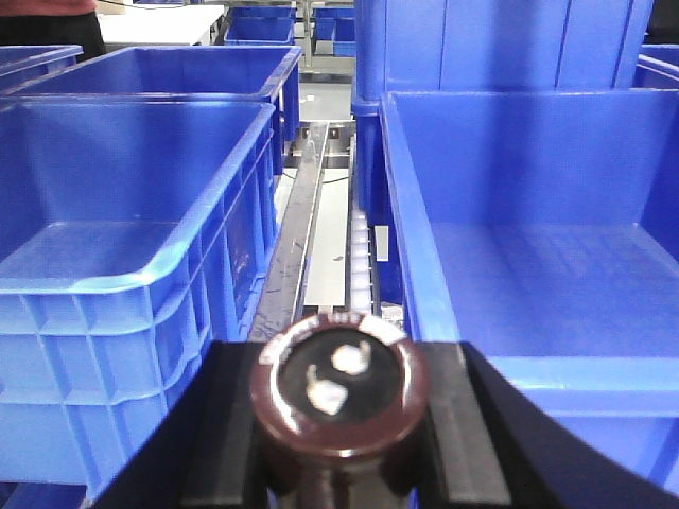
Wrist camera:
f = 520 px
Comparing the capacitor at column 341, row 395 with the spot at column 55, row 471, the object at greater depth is the spot at column 55, row 471.
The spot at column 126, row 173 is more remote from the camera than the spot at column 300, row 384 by 0.57 m.
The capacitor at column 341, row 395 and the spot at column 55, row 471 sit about 0.32 m from each other.
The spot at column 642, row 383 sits 0.20 m from the camera.
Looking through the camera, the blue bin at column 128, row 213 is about 0.69 m away.
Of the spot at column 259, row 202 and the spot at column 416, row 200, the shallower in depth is the spot at column 416, row 200.
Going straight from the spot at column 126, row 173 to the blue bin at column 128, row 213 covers 0.06 m.
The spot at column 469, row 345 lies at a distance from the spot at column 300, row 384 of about 0.05 m.
